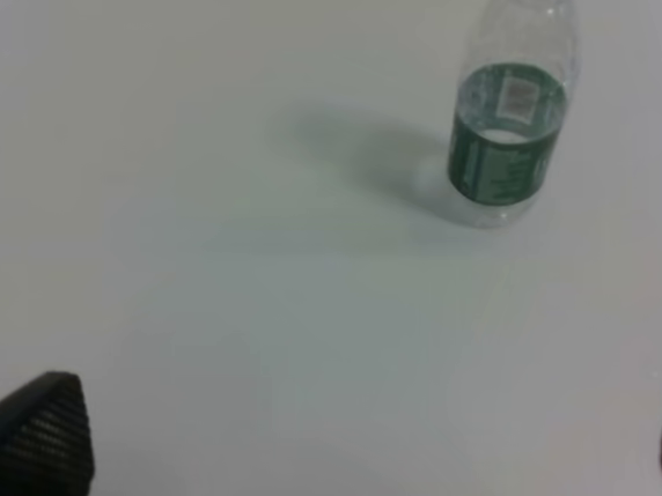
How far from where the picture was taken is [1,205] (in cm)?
43.1

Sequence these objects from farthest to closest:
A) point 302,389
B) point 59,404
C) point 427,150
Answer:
1. point 427,150
2. point 302,389
3. point 59,404

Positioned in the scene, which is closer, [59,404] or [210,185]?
[59,404]

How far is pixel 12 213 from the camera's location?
0.427 m

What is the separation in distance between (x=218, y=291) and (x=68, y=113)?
190 mm

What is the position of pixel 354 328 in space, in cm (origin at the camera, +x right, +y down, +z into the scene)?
(1.3, 4.3, 37.1)

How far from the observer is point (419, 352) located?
362 millimetres

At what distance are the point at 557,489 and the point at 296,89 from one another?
0.311 m

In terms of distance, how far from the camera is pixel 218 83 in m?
0.502

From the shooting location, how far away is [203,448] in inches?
13.06

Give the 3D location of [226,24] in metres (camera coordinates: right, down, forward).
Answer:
(-0.081, -0.172, 0.547)

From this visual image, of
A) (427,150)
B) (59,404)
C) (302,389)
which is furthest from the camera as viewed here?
(427,150)

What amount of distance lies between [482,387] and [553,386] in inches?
1.39

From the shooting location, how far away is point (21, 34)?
0.543 meters

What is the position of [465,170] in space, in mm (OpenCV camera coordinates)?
(73, -42, 383)

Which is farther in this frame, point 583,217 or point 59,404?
point 583,217

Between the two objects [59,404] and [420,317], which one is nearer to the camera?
[59,404]

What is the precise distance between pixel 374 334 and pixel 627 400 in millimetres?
127

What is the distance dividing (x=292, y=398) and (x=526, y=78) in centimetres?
18.9

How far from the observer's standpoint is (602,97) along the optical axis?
484 mm

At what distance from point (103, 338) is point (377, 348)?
0.144 meters

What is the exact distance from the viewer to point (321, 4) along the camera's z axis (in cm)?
56.2

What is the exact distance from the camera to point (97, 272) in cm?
39.8
